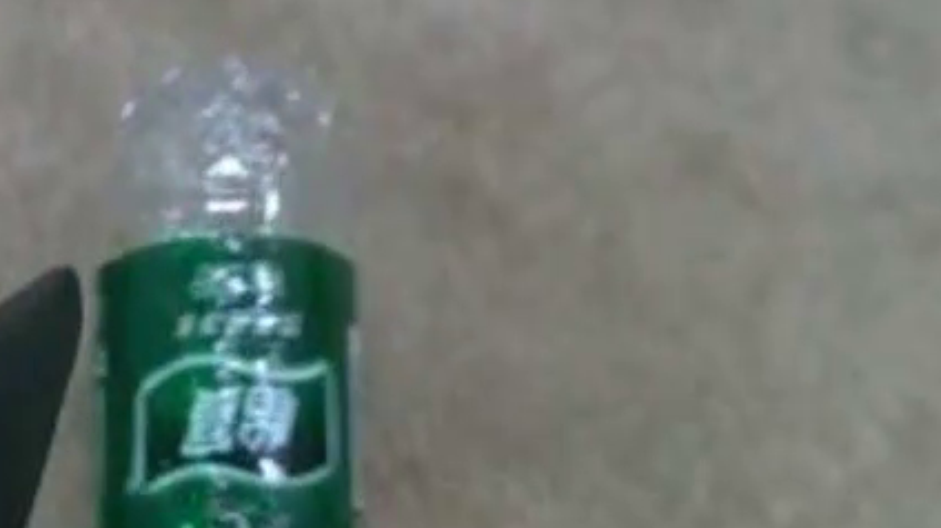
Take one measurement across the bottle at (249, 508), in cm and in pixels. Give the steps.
Physical size ≈ 5.3 cm
Edge pixels: (99, 505), (357, 511)
Size in pixels = √((357 − 99)² + (511 − 505)²) = 258 px
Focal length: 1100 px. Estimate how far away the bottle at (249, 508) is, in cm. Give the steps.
Distance = focal length × physical size / size in pixels = 1100 × 5.3 / 258 = 22.6 cm
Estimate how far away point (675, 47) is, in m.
0.340
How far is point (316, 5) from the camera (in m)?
0.322
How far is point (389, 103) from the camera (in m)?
0.315
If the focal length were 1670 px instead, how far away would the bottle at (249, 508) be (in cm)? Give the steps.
Distance = focal length × physical size / size in pixels = 1670 × 5.3 / 258 = 34.3 cm
